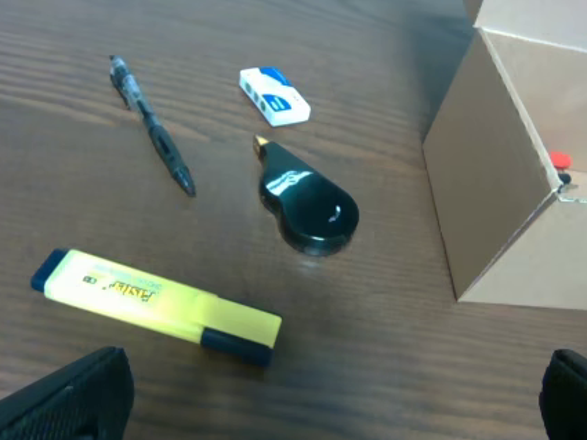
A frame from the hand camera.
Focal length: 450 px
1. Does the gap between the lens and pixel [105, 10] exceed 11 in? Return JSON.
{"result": true}
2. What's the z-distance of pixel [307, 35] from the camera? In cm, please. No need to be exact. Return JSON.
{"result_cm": 41}
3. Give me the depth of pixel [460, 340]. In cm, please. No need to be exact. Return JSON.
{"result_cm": 24}
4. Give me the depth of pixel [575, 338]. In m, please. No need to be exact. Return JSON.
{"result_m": 0.25}
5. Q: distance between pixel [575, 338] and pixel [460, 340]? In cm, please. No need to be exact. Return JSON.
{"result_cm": 8}
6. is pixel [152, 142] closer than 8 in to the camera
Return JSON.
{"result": false}
